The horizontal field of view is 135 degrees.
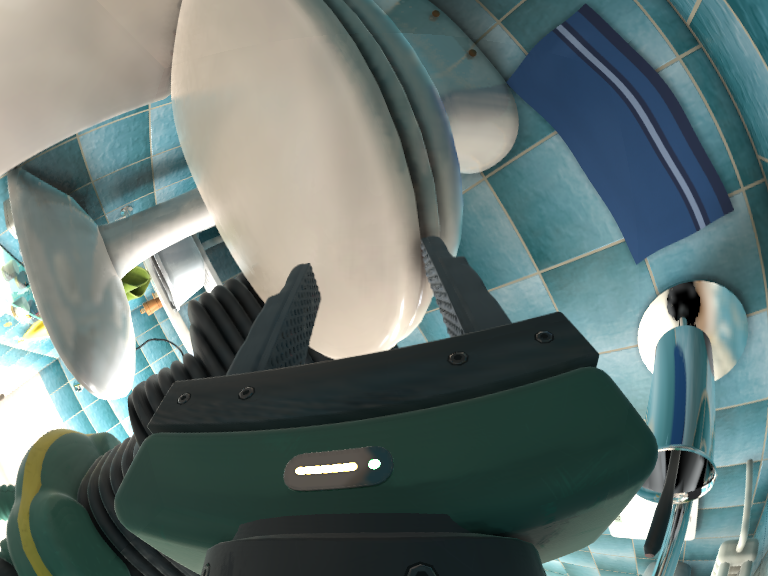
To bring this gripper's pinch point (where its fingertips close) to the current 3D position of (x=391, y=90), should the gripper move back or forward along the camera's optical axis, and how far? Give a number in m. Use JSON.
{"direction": "back", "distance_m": 0.030}

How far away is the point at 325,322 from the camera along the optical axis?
28.3 centimetres

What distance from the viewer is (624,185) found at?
1.225 feet

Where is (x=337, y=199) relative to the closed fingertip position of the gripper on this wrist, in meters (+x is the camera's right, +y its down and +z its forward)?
(-0.020, -0.043, 0.007)

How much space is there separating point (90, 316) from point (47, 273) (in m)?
0.136

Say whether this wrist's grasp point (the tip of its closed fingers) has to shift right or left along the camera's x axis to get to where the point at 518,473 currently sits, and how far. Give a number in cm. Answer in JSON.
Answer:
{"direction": "right", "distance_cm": 2.9}

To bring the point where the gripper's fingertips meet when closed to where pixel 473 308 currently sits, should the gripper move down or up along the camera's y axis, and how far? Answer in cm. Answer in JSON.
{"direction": "down", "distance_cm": 1.7}

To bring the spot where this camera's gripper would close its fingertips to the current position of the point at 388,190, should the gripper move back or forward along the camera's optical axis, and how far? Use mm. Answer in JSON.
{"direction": "back", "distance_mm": 21}

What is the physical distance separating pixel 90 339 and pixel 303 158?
64.4cm

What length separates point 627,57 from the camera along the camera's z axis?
273mm

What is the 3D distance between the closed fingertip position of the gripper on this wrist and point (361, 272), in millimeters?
26

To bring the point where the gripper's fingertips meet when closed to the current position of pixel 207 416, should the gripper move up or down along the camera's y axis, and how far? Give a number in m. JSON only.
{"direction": "down", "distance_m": 0.041}

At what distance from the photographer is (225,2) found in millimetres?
168

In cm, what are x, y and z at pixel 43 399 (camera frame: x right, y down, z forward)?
(-217.0, 71.1, 115.4)

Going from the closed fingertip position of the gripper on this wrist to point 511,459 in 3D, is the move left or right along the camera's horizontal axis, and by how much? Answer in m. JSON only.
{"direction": "right", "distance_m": 0.028}

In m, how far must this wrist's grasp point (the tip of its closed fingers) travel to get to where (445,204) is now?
0.065

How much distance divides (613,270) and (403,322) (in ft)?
1.442

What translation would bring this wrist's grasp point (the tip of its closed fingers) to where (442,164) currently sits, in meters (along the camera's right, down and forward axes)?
(0.045, -0.065, 0.003)

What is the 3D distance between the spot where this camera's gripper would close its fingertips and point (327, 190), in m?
0.057

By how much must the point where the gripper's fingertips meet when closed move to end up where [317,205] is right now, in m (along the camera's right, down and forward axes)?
(-0.036, -0.044, 0.023)
